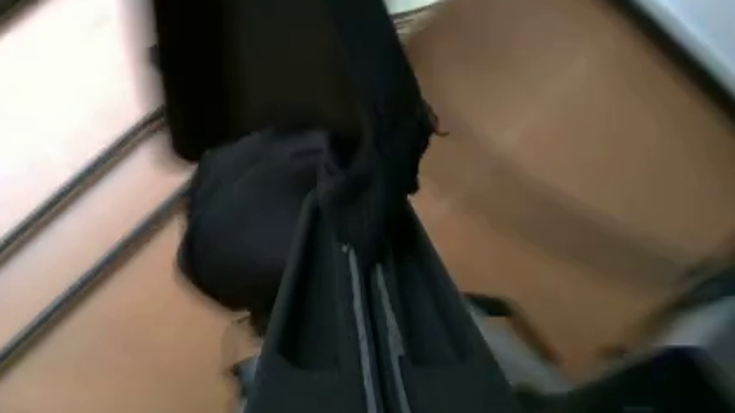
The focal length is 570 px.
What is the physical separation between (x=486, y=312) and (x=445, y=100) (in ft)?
1.82

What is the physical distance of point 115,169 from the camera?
3.703ft

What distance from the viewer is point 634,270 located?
136.8 centimetres

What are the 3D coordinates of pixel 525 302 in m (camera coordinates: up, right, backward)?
(-0.213, 0.345, -1.291)

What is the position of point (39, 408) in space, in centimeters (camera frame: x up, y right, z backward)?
(-37.8, -61.3, -99.4)

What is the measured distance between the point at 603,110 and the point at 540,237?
37.0 centimetres

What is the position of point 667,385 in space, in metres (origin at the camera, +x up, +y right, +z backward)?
(-0.113, 0.188, -0.373)

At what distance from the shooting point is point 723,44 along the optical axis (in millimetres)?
1438

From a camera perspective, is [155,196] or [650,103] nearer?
[155,196]

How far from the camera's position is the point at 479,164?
135.1 cm

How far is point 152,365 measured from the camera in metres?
1.06

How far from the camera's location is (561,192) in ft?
4.52

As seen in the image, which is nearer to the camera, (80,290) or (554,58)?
(80,290)

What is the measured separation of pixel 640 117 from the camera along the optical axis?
57.73 inches

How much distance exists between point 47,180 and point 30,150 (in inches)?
2.90

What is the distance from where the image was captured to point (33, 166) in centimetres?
109.5

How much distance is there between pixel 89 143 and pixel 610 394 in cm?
107.7

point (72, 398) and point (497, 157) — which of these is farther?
point (497, 157)

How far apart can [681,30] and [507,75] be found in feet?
1.47

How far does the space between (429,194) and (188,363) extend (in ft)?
2.08

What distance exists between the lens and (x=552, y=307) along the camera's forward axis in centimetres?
130.2
